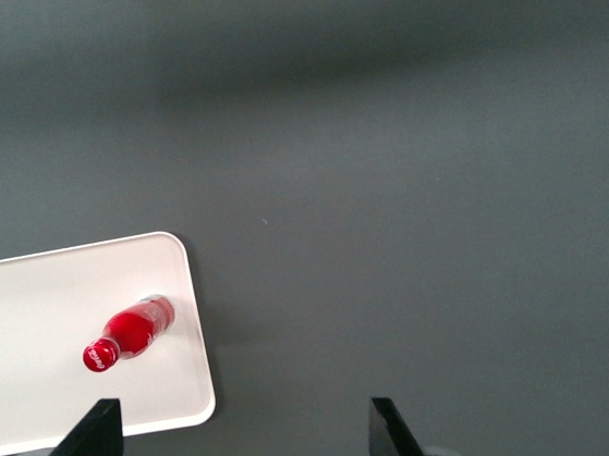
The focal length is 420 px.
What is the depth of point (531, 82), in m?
0.528
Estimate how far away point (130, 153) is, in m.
0.539
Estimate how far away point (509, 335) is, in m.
0.556
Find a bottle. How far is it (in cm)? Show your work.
Pixel: (133, 329)
Edge pixels: (111, 318), (144, 350)
Size in pixels = √((144 - 111)² + (350 - 318)²) = 46 px
Actual size ≈ 4.6 cm
Distance from the camera = focal length · actual size / size in pixels = 420 · 4.6 / 46 = 42.0 cm
